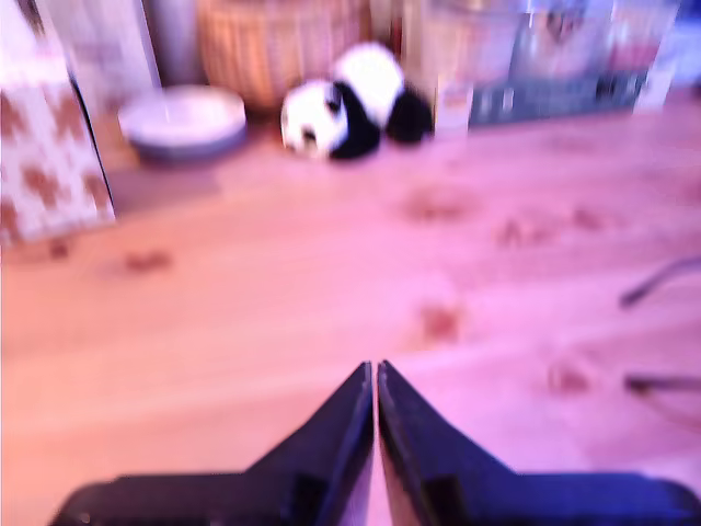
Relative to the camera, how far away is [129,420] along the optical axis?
26.6cm

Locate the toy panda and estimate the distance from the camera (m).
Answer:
[345,103], 0.493 m

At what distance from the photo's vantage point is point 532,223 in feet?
1.37

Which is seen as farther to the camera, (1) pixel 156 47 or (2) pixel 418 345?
(1) pixel 156 47

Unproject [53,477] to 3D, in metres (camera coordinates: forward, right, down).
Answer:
(0.241, -0.148, 0.101)

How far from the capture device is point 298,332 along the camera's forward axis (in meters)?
0.32

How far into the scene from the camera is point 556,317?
0.33 m

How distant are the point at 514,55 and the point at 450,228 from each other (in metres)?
0.24

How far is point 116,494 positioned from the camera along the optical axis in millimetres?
56

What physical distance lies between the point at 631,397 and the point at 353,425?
0.808 ft

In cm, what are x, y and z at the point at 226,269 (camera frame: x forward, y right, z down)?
(36.4, -9.7, 0.0)

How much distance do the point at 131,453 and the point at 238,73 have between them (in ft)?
1.33

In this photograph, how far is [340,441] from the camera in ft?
0.29

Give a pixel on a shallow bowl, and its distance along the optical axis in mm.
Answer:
[181, 118], 519 mm

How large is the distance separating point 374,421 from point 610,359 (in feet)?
0.78

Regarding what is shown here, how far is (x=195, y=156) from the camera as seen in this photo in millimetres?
476

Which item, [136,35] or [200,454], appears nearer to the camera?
[200,454]

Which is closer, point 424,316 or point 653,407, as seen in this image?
point 653,407

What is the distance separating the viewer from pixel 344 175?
0.47 metres
